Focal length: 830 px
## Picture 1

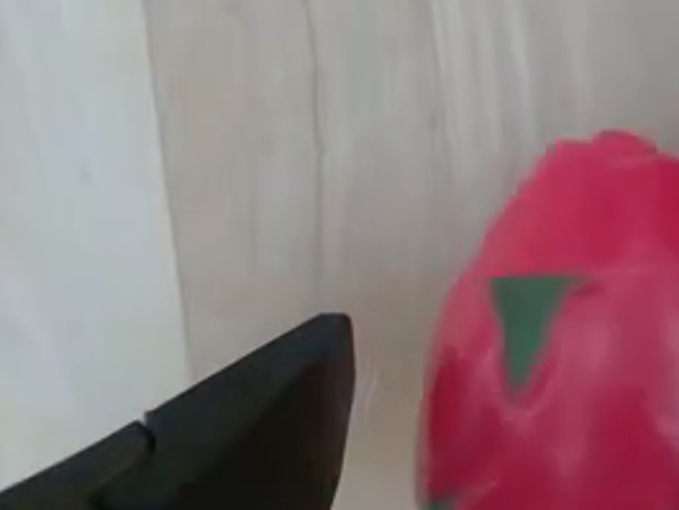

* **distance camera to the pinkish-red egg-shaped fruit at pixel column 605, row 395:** 0.086 meters.
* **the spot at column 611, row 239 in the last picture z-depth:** 0.090 meters.
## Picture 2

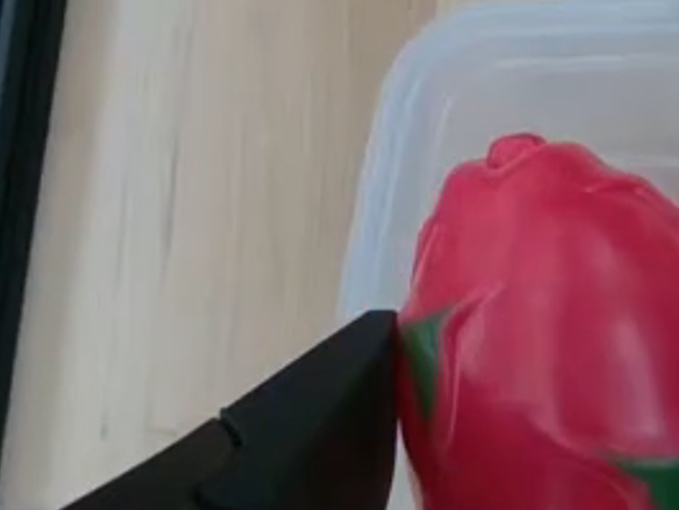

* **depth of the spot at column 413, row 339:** 0.097 meters.
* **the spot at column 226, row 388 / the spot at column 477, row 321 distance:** 0.180 meters.
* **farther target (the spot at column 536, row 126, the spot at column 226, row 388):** The spot at column 226, row 388.
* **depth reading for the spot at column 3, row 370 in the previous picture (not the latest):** 0.152 meters.
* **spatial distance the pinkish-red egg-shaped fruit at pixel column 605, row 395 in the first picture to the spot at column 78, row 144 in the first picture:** 0.098 meters.
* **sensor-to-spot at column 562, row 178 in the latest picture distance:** 0.093 meters.
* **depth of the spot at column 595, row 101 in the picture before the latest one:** 0.122 meters.
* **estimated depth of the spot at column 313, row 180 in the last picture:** 0.256 meters.
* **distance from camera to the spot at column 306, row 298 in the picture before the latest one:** 0.137 meters.
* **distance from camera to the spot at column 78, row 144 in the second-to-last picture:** 0.146 meters.
